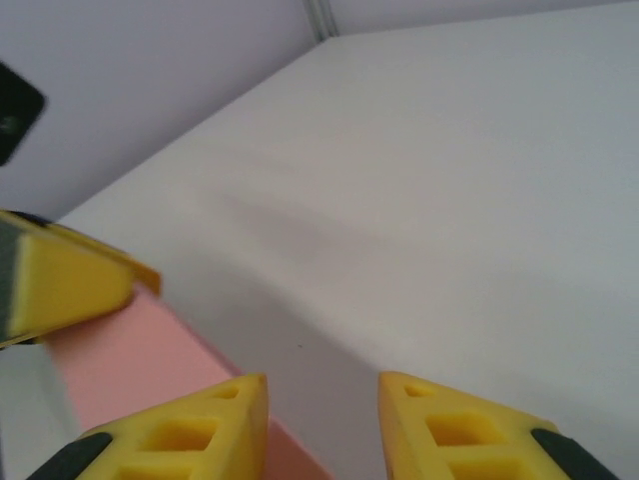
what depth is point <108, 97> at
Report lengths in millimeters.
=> 594mm
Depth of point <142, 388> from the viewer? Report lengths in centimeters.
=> 12.2cm
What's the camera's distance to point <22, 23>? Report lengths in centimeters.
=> 51.0cm
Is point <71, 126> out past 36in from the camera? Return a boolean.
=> False
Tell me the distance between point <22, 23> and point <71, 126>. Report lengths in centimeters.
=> 13.5cm
